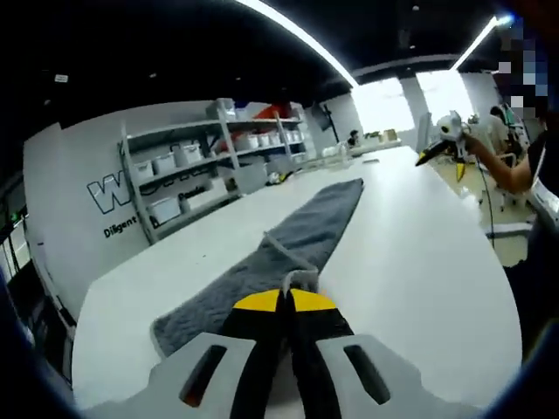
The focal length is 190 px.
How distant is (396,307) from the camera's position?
145mm

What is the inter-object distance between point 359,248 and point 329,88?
6325 millimetres

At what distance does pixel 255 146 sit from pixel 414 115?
15.984ft

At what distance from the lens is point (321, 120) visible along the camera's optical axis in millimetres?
2201

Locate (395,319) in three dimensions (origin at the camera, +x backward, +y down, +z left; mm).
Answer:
(-134, 108, -110)

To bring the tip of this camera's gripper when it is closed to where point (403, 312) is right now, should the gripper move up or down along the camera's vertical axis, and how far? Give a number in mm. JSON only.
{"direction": "down", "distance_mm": 53}

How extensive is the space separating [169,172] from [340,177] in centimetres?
195.0

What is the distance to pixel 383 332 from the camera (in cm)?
12.6

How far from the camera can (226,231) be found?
621 mm

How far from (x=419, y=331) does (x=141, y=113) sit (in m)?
3.371

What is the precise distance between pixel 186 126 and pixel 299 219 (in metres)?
2.387

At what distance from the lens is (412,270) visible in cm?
18.3

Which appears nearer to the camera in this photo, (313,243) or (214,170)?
(313,243)

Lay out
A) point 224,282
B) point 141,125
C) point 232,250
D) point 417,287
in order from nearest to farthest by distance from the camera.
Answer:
point 417,287, point 224,282, point 232,250, point 141,125

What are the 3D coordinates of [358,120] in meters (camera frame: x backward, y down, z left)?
(-5.104, -2.841, -2.400)

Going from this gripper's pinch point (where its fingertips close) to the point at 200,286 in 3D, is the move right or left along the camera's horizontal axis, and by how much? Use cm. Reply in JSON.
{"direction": "left", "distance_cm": 15.7}

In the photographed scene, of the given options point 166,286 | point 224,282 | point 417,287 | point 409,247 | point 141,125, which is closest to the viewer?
point 417,287

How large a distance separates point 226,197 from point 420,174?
237.5 centimetres

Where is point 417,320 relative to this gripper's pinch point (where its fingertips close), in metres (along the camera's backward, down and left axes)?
(0.007, 0.056, -0.130)

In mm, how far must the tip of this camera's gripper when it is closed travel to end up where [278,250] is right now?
199

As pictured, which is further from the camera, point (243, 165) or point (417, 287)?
point (243, 165)

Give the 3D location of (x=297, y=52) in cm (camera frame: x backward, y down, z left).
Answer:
(-275.3, -315.1, -28.2)

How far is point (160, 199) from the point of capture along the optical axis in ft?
7.344

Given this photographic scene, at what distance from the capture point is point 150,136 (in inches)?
68.54

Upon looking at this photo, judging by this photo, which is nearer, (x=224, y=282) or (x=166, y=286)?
(x=224, y=282)

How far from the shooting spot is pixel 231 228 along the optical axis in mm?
638

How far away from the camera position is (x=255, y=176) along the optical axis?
2597 mm
